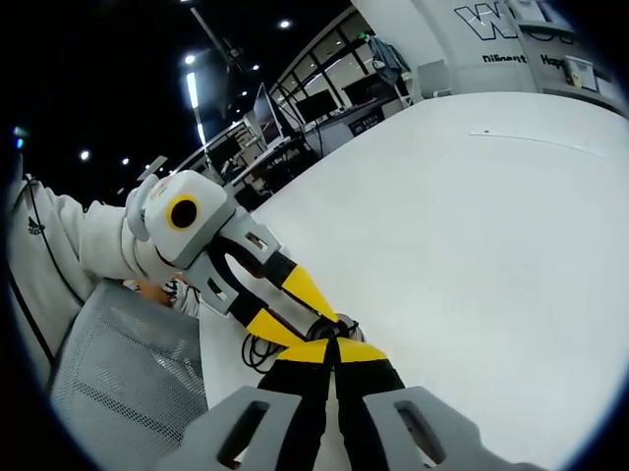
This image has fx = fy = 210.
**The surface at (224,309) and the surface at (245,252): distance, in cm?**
5.0 cm

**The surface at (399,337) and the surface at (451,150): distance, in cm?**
30.6 cm

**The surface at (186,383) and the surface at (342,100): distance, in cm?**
454.4 cm

